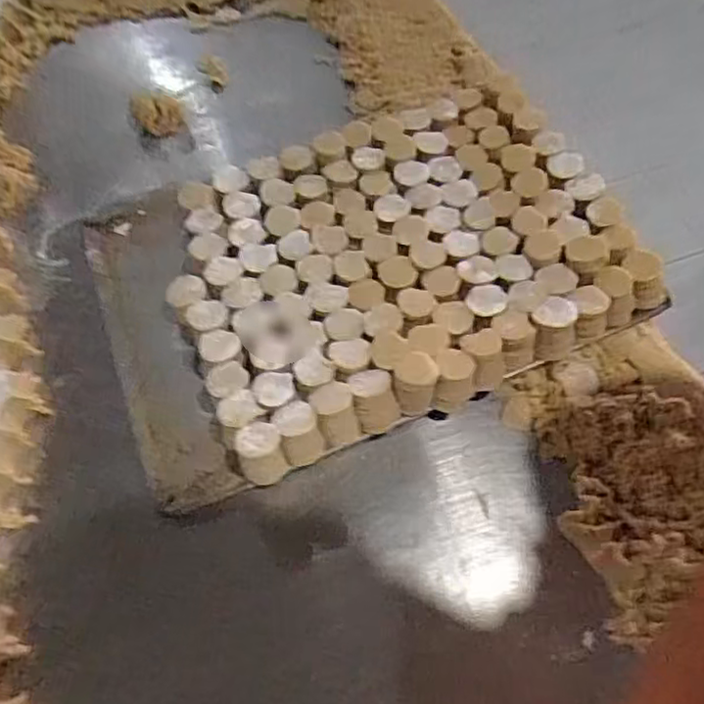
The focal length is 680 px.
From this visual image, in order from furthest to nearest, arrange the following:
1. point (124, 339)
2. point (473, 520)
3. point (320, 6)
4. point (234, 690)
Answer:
point (320, 6)
point (124, 339)
point (473, 520)
point (234, 690)

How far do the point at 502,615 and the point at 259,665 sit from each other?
0.171m

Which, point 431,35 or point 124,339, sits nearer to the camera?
point 124,339

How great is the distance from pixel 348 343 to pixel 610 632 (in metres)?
0.284

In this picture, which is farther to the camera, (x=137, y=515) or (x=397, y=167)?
(x=397, y=167)

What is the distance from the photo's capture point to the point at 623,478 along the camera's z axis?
50.7cm

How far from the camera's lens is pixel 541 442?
1.756 ft

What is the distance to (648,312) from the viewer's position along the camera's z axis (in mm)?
576

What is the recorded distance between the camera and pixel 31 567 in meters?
0.506

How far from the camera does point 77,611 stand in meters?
0.485

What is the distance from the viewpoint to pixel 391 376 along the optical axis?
521 mm

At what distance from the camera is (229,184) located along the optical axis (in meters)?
0.656

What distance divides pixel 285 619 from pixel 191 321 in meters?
0.258

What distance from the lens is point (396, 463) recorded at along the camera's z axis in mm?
535

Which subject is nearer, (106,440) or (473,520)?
(473,520)

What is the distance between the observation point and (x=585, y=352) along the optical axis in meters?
0.559

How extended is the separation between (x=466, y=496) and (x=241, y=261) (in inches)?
10.94

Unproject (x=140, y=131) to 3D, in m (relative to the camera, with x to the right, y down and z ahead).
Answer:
(-0.227, -0.237, 0.751)

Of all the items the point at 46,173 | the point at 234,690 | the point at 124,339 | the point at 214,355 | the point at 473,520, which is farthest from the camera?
the point at 46,173

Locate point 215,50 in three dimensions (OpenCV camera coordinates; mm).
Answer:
(-168, -372, 861)

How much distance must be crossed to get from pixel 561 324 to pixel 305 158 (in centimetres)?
29.6

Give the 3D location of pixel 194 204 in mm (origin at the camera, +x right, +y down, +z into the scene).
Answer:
(-148, -138, 650)

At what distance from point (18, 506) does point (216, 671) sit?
0.201m
